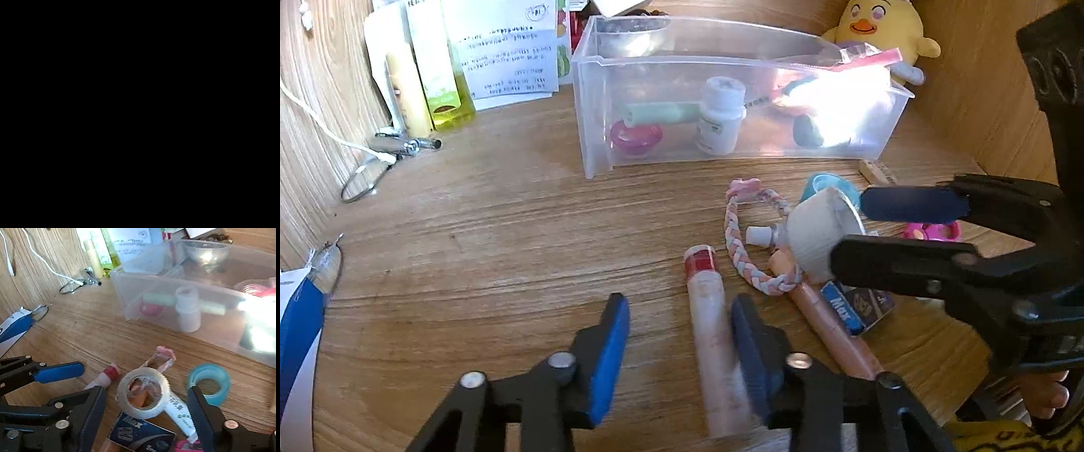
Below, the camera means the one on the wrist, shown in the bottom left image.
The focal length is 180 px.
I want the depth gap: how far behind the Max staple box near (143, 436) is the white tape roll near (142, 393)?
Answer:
35 mm
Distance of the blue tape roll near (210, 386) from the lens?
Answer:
151 mm
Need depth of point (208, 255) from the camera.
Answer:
253 mm
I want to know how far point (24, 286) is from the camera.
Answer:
338 mm
